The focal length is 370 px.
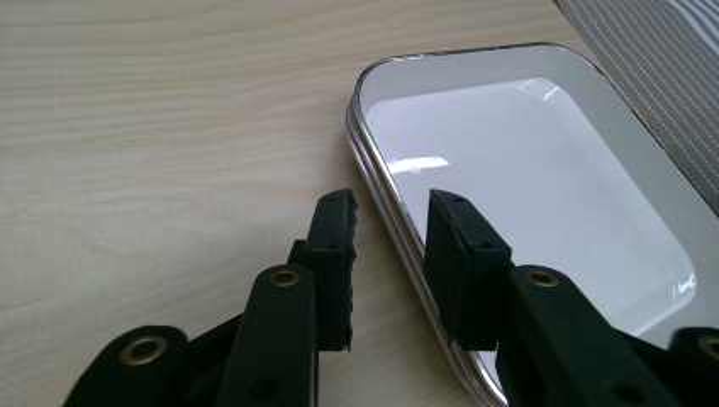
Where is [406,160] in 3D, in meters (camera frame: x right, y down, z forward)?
(0.022, -0.021, 0.177)

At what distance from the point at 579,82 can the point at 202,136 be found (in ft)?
0.674

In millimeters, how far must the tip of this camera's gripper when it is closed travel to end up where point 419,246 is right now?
11

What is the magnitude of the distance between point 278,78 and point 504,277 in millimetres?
150

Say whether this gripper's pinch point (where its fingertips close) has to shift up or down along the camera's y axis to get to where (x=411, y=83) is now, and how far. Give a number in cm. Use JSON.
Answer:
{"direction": "up", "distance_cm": 6.8}

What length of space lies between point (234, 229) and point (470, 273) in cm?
9.8

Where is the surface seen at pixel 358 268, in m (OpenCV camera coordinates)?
(0.000, 0.026, 0.149)

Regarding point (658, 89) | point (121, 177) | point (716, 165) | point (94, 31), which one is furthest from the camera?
point (658, 89)

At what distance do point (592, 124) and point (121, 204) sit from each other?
242 millimetres

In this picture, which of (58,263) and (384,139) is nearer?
(58,263)

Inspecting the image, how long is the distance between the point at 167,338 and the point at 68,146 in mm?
120

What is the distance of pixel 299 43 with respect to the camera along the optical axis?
0.197 m

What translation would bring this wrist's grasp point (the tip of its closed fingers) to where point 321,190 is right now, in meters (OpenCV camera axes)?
(-0.026, -0.013, 0.048)

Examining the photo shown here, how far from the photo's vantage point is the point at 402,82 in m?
0.183

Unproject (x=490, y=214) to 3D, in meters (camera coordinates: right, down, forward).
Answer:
(0.063, 0.005, 0.177)

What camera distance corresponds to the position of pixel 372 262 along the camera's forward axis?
5.99 inches

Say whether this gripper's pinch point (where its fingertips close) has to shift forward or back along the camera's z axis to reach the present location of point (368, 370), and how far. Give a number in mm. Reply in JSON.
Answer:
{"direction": "forward", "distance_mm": 19}

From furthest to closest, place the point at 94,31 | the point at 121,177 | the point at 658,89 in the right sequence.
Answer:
1. the point at 658,89
2. the point at 94,31
3. the point at 121,177

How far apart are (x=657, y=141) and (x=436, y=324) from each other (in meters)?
0.162

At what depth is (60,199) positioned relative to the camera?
130mm

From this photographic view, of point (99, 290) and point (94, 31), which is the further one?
point (94, 31)

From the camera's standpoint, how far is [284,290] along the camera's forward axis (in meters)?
0.068

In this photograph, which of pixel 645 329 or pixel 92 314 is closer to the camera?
pixel 92 314

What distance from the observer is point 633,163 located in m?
0.200

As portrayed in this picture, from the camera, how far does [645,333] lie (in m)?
0.168

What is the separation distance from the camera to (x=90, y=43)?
0.162 meters

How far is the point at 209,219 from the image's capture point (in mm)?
142
